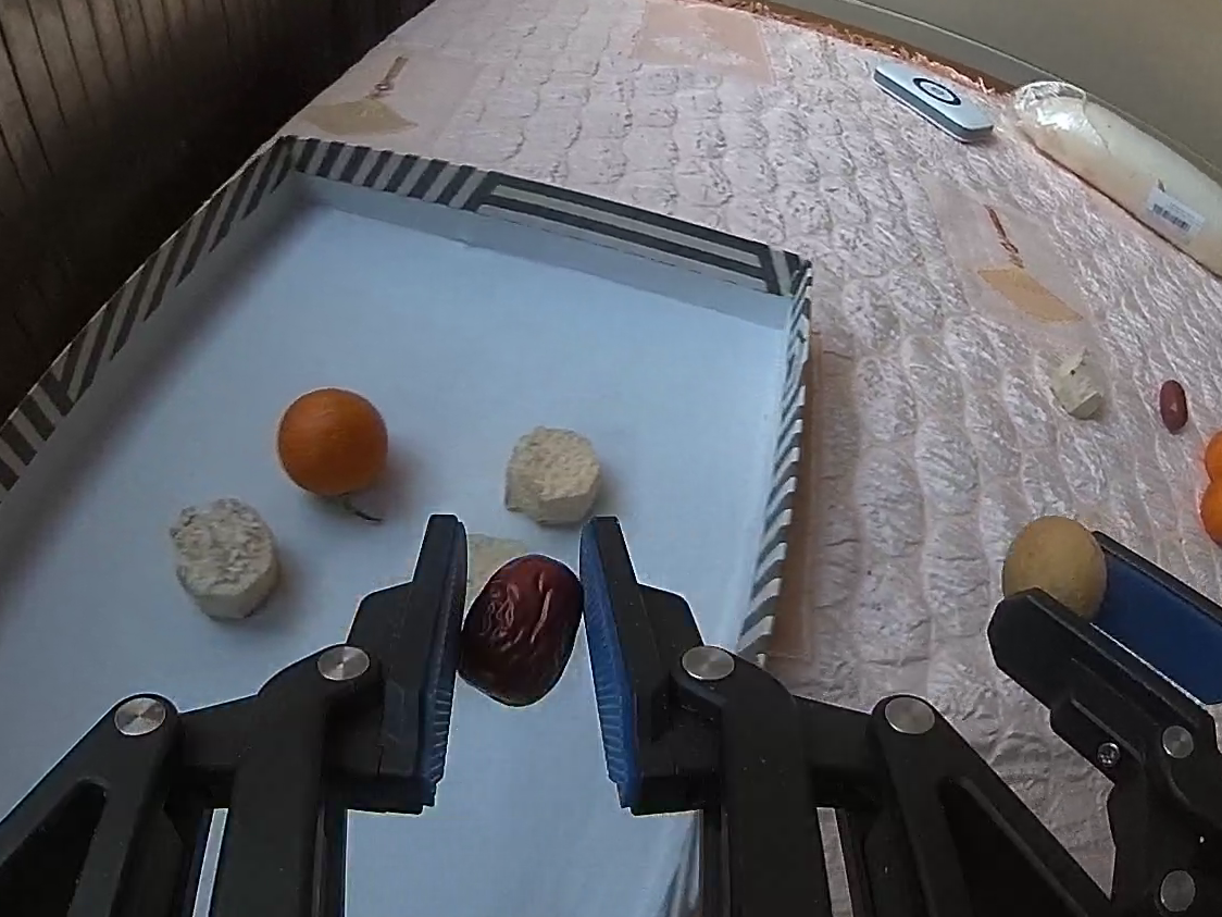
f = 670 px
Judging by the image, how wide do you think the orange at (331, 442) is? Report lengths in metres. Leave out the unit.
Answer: 0.032
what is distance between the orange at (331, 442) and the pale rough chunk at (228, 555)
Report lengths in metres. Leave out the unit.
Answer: 0.043
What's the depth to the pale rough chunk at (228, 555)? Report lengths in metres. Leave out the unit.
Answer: 0.164
